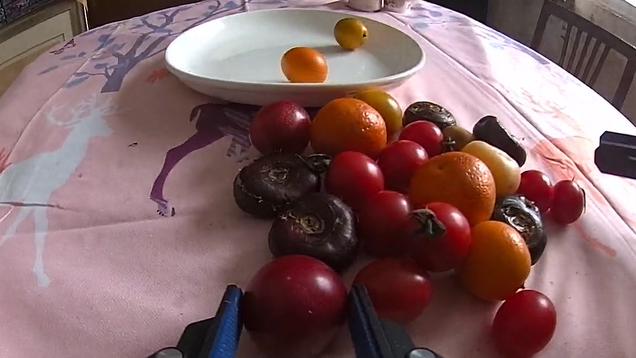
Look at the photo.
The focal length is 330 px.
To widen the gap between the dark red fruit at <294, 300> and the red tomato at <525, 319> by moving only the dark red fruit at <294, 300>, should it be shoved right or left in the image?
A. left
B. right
A
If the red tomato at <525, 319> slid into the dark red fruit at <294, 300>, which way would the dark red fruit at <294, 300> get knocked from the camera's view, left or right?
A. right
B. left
B
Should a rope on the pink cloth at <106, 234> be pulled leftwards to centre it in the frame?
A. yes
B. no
B
